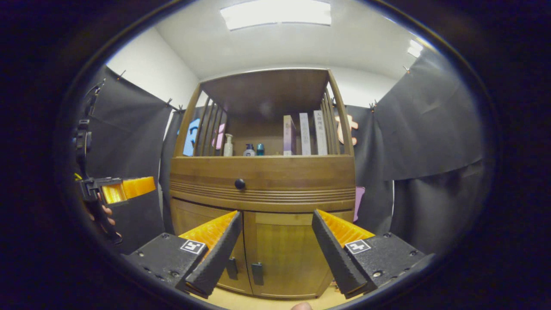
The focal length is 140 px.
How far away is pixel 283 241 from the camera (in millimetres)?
287

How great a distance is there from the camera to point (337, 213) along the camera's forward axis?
277mm

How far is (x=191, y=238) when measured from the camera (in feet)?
0.239

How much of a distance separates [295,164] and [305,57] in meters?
2.102

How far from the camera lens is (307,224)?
28.8cm

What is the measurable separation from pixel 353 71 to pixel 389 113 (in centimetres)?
149.3

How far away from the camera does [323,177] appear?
0.300 m

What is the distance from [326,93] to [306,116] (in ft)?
0.526

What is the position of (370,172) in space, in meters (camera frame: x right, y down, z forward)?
(0.695, 0.120, 0.845)

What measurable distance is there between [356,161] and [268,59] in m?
1.916

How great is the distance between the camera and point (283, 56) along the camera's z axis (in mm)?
1483

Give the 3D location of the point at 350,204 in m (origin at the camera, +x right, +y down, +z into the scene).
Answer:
(0.174, 0.124, 0.273)

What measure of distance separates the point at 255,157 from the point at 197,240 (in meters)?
0.269

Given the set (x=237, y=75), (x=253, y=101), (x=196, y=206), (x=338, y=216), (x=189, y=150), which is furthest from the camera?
(x=189, y=150)

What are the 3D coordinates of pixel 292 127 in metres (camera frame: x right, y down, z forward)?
(0.078, -0.165, 0.630)

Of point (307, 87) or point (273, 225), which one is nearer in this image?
point (273, 225)

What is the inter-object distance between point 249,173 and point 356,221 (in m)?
0.935

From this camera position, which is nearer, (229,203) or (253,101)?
(229,203)

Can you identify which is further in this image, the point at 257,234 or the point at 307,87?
the point at 307,87

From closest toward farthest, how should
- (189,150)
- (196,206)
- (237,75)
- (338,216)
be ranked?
(338,216)
(196,206)
(237,75)
(189,150)

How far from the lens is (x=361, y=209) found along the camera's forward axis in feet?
2.621

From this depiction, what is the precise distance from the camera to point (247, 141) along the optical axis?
2.522 ft

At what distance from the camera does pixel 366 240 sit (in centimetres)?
6.3
